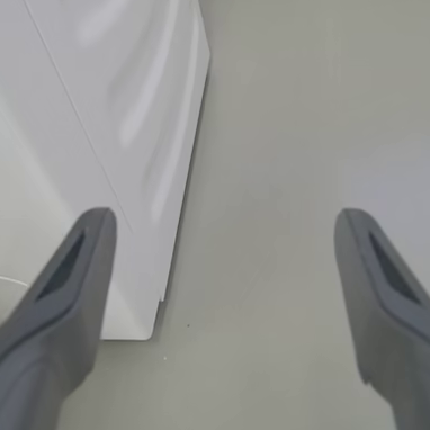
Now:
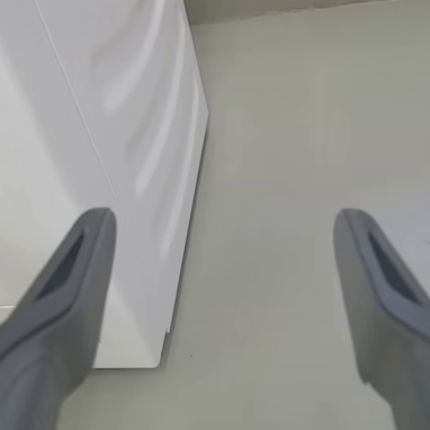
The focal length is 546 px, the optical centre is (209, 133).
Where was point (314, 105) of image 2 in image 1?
[327, 46]
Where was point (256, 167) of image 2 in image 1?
[262, 115]
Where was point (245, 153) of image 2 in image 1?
[250, 100]
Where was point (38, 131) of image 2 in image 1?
out of view
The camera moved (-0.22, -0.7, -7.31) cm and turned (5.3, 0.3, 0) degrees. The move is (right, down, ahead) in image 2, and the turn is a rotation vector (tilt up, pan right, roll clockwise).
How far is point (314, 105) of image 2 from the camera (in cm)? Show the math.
Match in image 1: (327, 46)
Lens distortion: small
Corrected for the turn = (327, 46) rotated by (-5.3, -0.3, 0) degrees = (323, 97)
Disparity in x = 323 - 314 = 9 px, too small to triangulate
Estimated depth ~ 79.0 cm
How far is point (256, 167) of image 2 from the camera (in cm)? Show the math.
Match in image 1: (262, 115)
Lens distortion: small
Corrected for the turn = (262, 115) rotated by (-5.3, -0.3, 0) degrees = (259, 166)
Disparity in x = 259 - 256 = 3 px, too small to triangulate
Estimated depth ~ 71.0 cm
